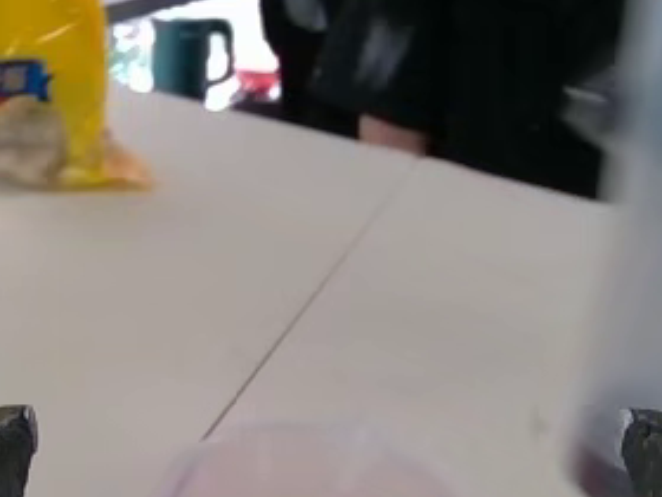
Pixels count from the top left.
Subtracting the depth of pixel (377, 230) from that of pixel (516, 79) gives 329 millimeters.
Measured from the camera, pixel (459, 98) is 1008 millimeters away.
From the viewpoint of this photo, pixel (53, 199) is 613 millimeters away.
